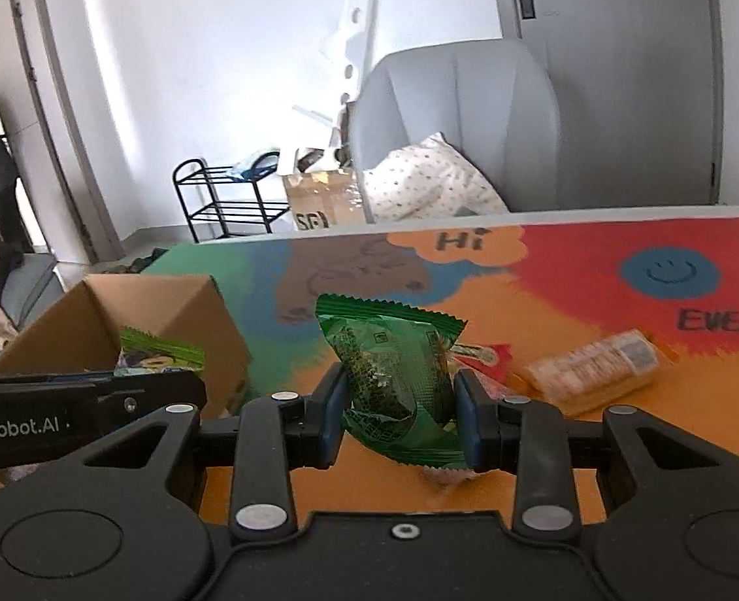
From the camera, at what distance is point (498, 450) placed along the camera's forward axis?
9.5 cm

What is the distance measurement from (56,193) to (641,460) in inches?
134.47

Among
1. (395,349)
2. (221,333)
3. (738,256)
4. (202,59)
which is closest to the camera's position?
(395,349)

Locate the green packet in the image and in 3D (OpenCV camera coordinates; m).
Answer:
[398,383], at (0.007, 0.022, 0.129)

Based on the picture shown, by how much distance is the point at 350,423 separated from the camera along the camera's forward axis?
13.1 cm

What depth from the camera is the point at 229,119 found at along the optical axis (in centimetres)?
226.4

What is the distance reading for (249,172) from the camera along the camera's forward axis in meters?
1.992

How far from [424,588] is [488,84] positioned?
1.092 meters

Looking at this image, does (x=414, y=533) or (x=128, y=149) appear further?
(x=128, y=149)

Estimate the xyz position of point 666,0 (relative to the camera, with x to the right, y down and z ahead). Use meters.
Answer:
(1.108, -1.113, 1.321)

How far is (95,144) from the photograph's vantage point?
2550mm

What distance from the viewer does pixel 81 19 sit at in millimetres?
2197

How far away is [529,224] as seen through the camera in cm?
51.5

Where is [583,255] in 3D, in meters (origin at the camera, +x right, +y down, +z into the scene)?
(0.206, -0.041, 0.438)

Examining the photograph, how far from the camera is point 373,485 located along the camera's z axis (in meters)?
0.282

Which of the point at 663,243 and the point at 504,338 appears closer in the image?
the point at 504,338

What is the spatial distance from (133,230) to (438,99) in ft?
8.338

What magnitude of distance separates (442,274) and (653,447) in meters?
0.398
